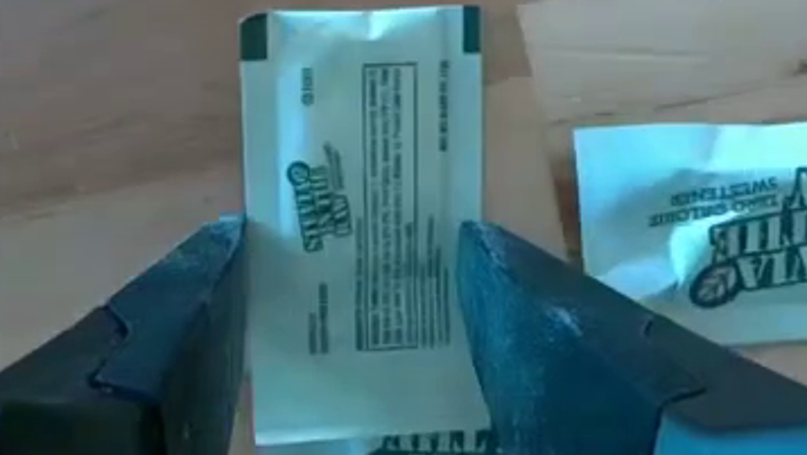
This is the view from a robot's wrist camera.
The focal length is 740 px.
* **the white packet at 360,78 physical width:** 3 cm
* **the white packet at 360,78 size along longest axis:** 6 cm
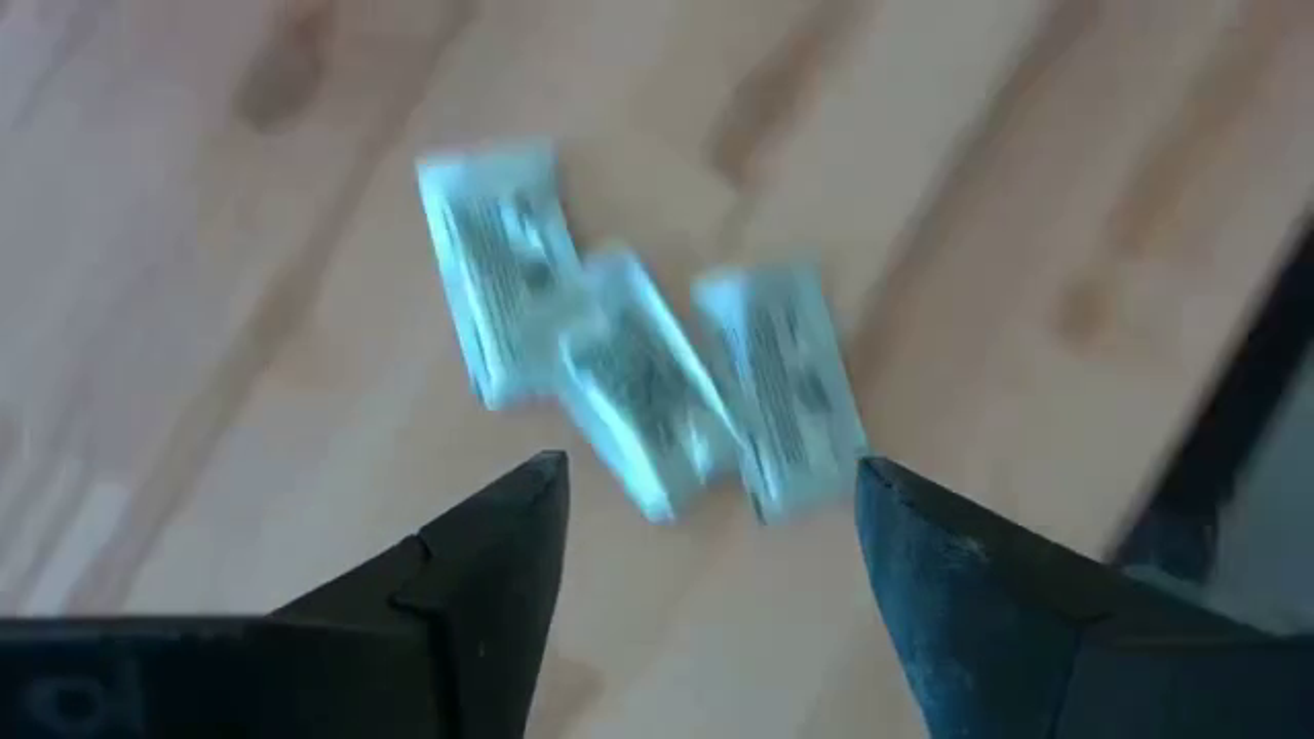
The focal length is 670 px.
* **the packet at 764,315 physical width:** 3 cm
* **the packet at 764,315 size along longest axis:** 6 cm
